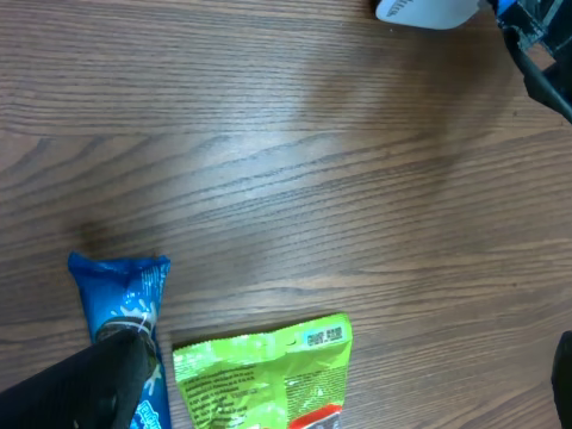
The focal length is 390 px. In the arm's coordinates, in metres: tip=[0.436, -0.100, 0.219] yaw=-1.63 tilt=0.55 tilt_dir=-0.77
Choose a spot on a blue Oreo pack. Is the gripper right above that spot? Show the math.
Blue Oreo pack: at (120, 284)
Spot straight below the gripper: (235, 244)
Gap right in the image ≈ -0.076 m
Gap up in the image ≈ -0.021 m
Image right, in the arm's axes = (cos(yaw), sin(yaw)) = (cos(-1.63), sin(-1.63)) = (-0.059, -0.998)
Image up, in the arm's axes = (-sin(yaw), cos(yaw)) = (0.998, -0.059)
Move = gap right × image right + gap up × image up = -0.076 × (-0.059, -0.998) + (-0.021) × (0.998, -0.059) = (-0.016, 0.077) m
New position = tip + move = (0.436, -0.100) + (-0.016, 0.077) = (0.420, -0.023) m
Length of the move = √((-0.016)² + 0.077²) = 0.079 m
Lined up (within 0.02 m)? 0.079 ≥ 0.02, so no
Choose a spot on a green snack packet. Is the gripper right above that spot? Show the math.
Green snack packet: at (261, 380)
Spot straight below the gripper: (235, 244)
Gap right in the image ≈ 0.017 m
Gap up in the image ≈ -0.106 m
Image right, in the arm's axes = (cos(yaw), sin(yaw)) = (cos(-1.63), sin(-1.63)) = (-0.059, -0.998)
Image up, in the arm's axes = (-sin(yaw), cos(yaw)) = (0.998, -0.059)
Move = gap right × image right + gap up × image up = 0.017 × (-0.059, -0.998) + (-0.106) × (0.998, -0.059) = (-0.107, -0.011) m
New position = tip + move = (0.436, -0.100) + (-0.107, -0.011) = (0.329, -0.111) m
Length of the move = √((-0.107)² + (-0.011)²) = 0.108 m
Lined up (within 0.02 m)? 0.108 ≥ 0.02, so no
